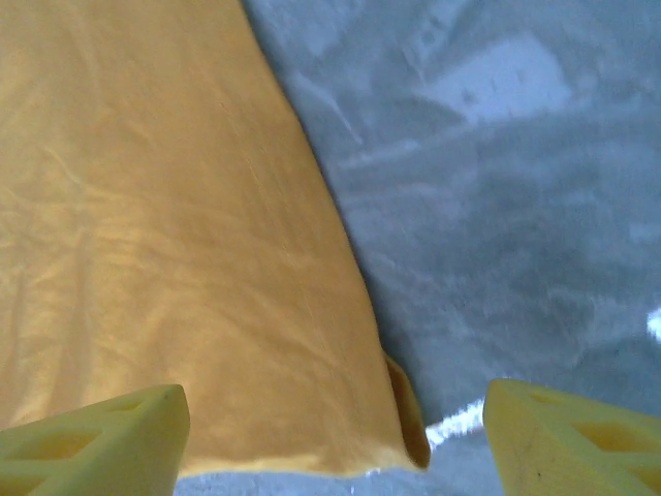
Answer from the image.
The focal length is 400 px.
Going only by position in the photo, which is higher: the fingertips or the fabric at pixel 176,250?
the fabric at pixel 176,250

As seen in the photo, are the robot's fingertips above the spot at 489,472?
yes

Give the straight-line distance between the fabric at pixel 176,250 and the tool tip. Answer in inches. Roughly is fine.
4 inches

